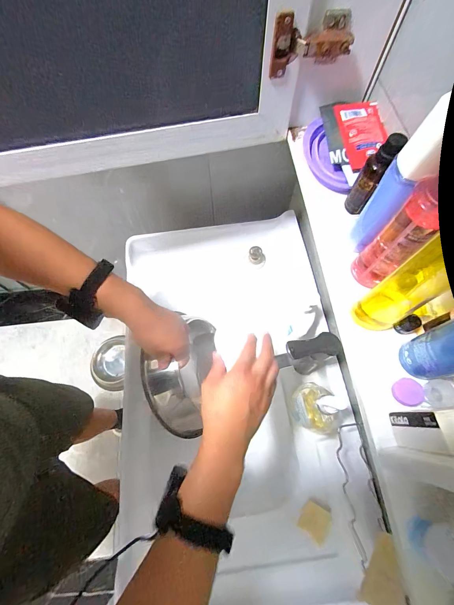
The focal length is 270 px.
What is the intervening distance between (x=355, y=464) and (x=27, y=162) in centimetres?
71.0

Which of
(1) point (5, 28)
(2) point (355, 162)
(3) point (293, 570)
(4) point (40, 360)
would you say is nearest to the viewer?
(1) point (5, 28)

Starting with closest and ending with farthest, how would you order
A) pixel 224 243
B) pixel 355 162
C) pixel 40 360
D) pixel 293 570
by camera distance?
pixel 355 162, pixel 293 570, pixel 224 243, pixel 40 360

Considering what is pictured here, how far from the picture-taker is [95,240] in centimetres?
82.6

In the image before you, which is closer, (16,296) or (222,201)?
(222,201)

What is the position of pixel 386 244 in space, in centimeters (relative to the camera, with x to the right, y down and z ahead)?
(15.6, -5.7, 26.5)

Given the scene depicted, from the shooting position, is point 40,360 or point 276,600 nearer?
point 276,600

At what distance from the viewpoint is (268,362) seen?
0.403 meters

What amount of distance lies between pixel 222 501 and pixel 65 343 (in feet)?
4.518

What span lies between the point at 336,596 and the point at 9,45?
2.784 feet

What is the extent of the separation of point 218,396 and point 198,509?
0.399 ft

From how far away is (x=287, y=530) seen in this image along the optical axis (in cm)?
51.0

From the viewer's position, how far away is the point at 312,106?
15.68 inches

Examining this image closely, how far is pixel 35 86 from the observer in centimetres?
30.3

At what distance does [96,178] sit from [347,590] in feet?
2.974

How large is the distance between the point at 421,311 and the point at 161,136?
388mm

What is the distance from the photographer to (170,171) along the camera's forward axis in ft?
2.193

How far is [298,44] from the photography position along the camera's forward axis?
0.306 meters

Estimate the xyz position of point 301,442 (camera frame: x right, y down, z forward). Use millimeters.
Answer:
(161, 302, 584)

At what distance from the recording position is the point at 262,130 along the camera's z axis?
0.398 meters

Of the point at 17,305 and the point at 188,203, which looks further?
the point at 17,305

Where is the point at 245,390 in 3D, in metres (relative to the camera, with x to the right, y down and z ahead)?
(0.025, 0.117, 0.358)

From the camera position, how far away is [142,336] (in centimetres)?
43.6
